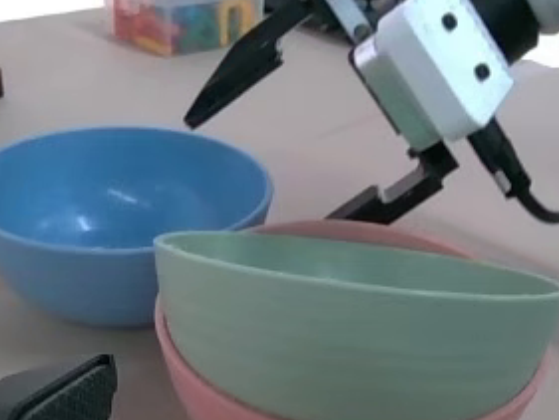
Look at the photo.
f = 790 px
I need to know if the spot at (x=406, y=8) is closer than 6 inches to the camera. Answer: No
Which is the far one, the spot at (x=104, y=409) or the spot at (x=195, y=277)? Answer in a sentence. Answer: Depth comparison of the spot at (x=104, y=409) and the spot at (x=195, y=277): the farther is the spot at (x=195, y=277).
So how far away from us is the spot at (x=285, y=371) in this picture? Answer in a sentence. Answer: The spot at (x=285, y=371) appears at a camera distance of 7.9 inches.
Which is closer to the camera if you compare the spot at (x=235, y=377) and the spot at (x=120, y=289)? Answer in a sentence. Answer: Depth-wise, of the spot at (x=235, y=377) and the spot at (x=120, y=289), the nearer is the spot at (x=235, y=377).
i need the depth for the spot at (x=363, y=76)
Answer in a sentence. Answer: From the viewpoint of this photo, the spot at (x=363, y=76) is 11.5 inches away.
